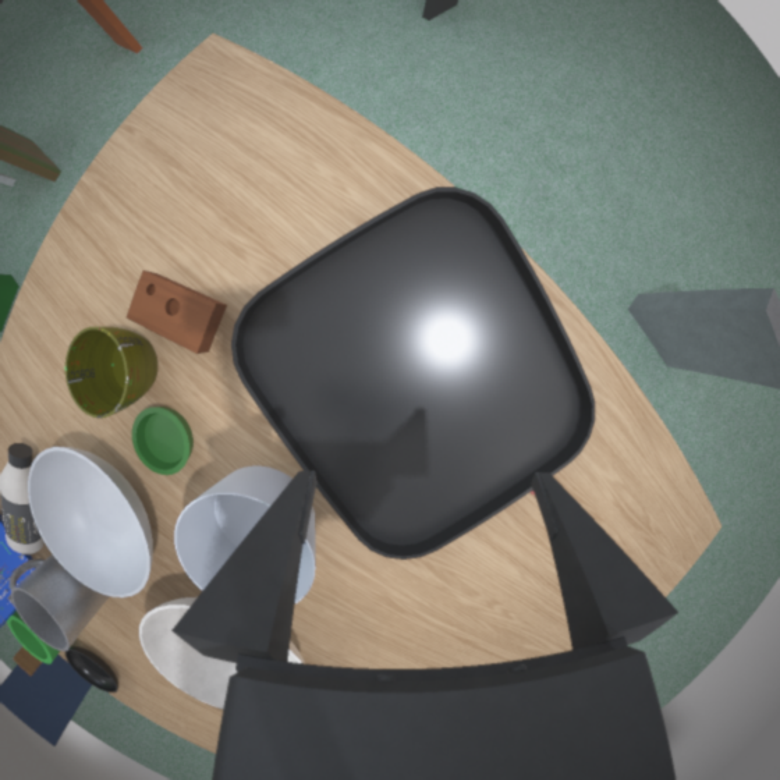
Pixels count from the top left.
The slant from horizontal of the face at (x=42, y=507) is 68°.
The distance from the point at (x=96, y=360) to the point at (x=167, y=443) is 0.095 meters.
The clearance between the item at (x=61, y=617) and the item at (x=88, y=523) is 0.005 meters.
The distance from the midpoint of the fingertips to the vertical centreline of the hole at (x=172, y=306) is 0.187 meters.
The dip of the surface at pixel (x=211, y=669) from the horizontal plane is 43°.
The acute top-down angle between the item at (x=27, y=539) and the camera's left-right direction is 67°.
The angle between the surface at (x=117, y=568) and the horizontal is 54°.
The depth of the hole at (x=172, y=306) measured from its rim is 0.007 meters.
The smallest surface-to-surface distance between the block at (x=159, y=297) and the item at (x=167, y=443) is 0.054 meters.
